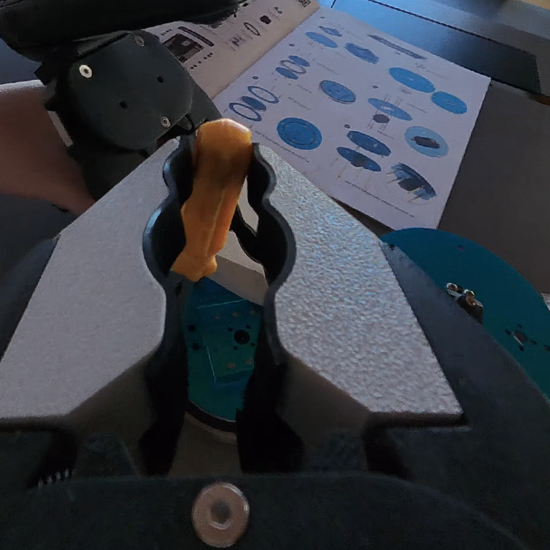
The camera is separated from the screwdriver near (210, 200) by 13.9 centimeters.
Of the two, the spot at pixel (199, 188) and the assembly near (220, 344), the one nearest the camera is the spot at pixel (199, 188).
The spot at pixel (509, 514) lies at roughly 6.3 centimeters from the camera.
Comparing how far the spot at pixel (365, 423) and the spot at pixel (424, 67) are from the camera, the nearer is the spot at pixel (365, 423).
